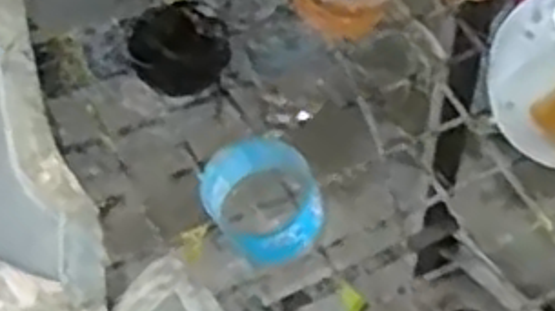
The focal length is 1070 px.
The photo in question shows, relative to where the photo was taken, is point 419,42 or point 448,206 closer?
point 448,206

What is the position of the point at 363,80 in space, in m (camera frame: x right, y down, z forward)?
(0.078, -0.068, 0.976)

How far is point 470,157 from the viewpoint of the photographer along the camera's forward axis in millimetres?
908

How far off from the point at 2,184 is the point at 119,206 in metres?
0.097

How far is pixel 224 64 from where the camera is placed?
90.4cm

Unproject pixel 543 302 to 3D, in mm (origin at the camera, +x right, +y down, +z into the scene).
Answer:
(210, 117, 851)

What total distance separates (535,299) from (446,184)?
4.65 inches

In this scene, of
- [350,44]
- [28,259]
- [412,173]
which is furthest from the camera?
[350,44]

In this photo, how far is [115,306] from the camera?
793mm

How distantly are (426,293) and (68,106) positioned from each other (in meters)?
0.345

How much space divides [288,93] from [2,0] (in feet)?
0.881

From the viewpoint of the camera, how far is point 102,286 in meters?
0.796

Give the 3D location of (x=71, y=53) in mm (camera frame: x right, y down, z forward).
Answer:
(-182, -90, 940)

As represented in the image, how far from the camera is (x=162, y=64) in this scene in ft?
2.948

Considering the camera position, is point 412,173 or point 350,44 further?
point 350,44

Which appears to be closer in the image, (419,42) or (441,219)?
(441,219)

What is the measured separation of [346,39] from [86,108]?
245 mm

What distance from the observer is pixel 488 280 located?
0.860 metres

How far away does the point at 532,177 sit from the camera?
90.9 centimetres

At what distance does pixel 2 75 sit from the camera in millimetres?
904

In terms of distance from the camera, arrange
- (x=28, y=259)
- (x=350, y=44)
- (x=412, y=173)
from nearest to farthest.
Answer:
(x=28, y=259)
(x=412, y=173)
(x=350, y=44)

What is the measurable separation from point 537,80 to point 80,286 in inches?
15.90

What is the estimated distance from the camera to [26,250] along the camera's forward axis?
816 mm
